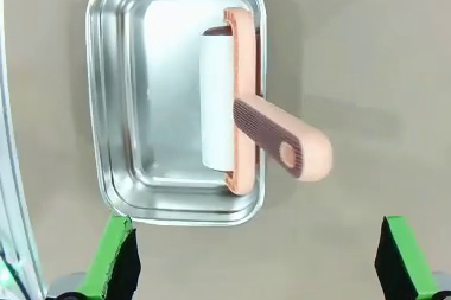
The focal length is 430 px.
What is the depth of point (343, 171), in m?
0.360
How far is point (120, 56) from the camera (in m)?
0.335
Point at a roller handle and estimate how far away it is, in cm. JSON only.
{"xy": [277, 139], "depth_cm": 21.7}
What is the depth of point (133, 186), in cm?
34.8
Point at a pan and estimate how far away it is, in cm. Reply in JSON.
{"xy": [109, 112], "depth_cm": 32.7}
